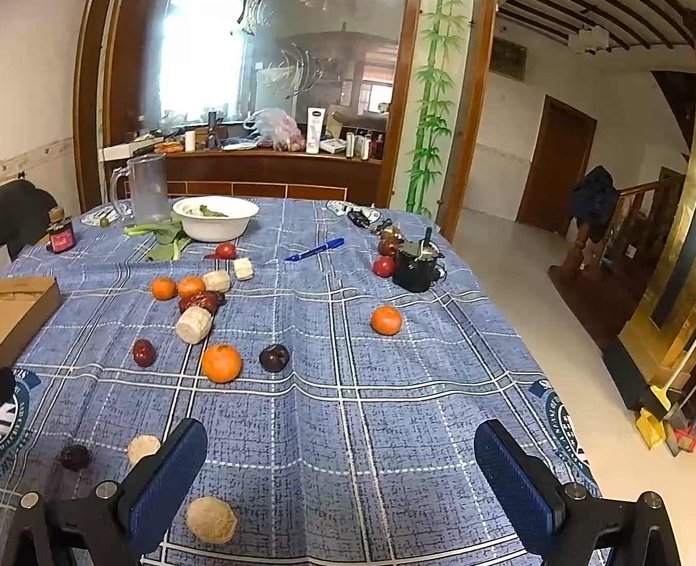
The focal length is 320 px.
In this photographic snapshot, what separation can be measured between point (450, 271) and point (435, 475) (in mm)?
340

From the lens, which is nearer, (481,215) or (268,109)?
(268,109)

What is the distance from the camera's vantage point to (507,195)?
4.108 meters

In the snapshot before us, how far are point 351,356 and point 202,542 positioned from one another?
0.723 ft

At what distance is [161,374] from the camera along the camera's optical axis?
0.837 feet

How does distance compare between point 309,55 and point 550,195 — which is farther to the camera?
point 550,195

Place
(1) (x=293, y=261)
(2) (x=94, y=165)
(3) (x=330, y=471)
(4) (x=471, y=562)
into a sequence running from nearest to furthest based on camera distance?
1. (4) (x=471, y=562)
2. (3) (x=330, y=471)
3. (1) (x=293, y=261)
4. (2) (x=94, y=165)

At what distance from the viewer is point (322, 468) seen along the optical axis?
19.8 cm

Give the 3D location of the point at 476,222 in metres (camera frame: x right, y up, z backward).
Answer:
(1.609, 0.798, -3.798)

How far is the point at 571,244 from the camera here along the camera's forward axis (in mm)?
4013

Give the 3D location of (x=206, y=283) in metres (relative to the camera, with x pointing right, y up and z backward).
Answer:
(-0.173, 0.003, -0.368)

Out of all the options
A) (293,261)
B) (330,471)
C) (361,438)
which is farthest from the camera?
(293,261)

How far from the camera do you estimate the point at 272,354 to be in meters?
0.277

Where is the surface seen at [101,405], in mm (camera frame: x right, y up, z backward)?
(-219, -100, -206)

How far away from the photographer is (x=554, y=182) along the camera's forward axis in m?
3.912

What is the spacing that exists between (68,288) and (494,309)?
2.036ft

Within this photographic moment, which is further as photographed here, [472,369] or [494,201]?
[494,201]

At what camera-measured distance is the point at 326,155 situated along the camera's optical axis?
1.025m

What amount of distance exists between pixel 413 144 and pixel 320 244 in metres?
0.790

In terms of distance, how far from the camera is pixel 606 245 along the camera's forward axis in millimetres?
2419

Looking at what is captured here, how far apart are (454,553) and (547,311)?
96.13 inches

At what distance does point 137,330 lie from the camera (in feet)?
0.989

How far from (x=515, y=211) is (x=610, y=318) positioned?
8.675ft
